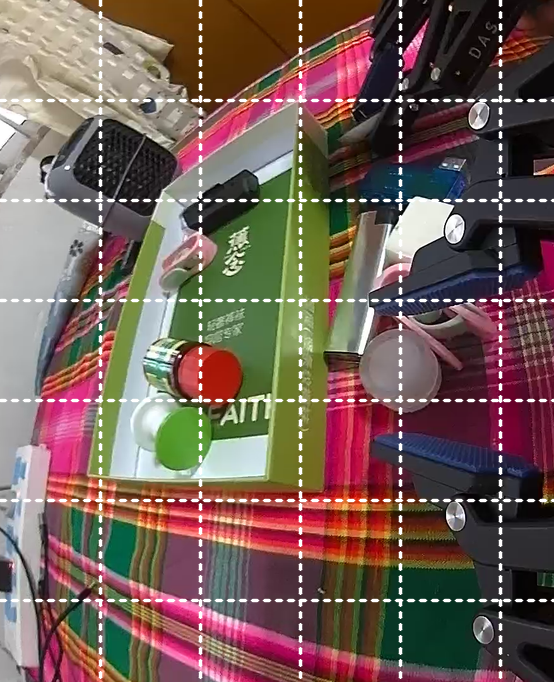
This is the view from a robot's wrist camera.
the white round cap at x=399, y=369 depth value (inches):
5.0
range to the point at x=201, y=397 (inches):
7.1
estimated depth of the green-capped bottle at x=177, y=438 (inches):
7.1
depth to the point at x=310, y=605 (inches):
4.9
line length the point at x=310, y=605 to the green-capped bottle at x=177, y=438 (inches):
3.9
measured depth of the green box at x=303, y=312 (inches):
6.4
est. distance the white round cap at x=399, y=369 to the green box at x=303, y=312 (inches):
2.0
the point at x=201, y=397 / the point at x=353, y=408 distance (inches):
2.9
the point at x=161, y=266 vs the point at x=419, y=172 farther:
point at x=161, y=266
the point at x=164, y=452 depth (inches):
6.9
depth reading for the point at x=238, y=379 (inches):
7.6
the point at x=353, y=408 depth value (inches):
6.0
